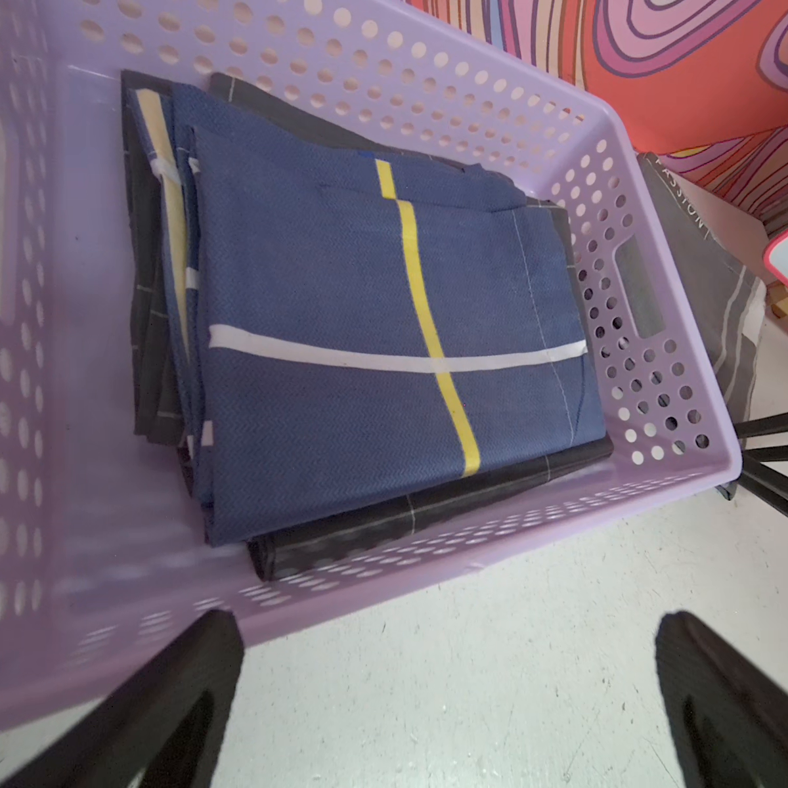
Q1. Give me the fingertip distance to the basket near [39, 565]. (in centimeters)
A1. 13.6 cm

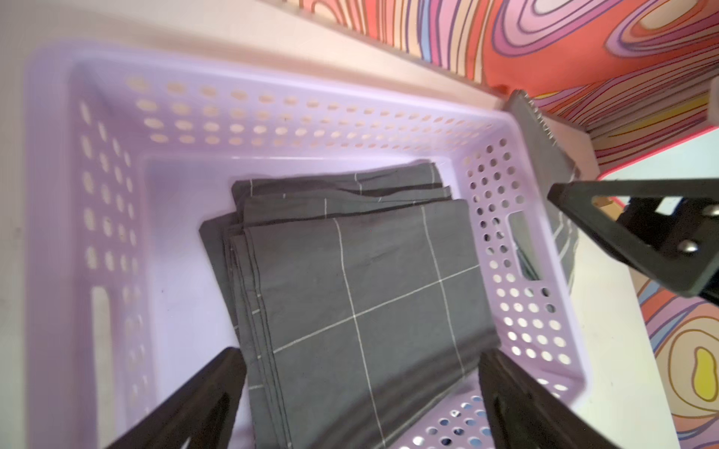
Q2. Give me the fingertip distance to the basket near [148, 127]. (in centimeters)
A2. 16.9 cm

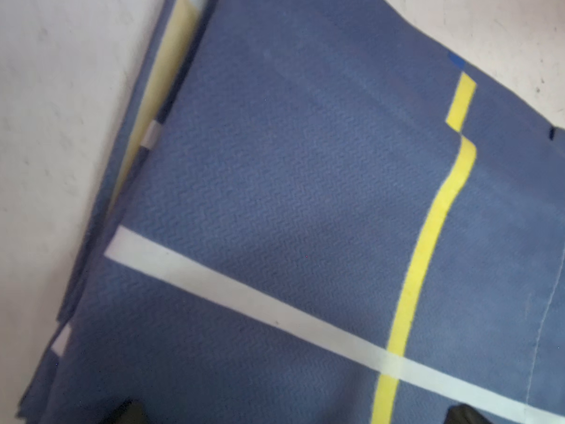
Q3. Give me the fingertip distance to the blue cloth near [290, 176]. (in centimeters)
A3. 7.2 cm

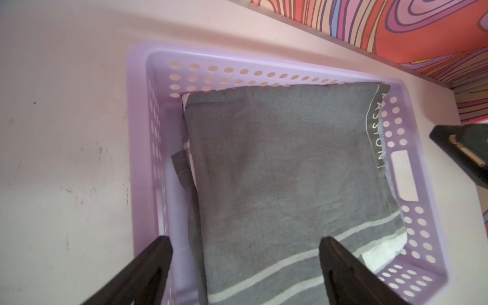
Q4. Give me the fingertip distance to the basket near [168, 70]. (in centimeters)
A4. 13.3 cm

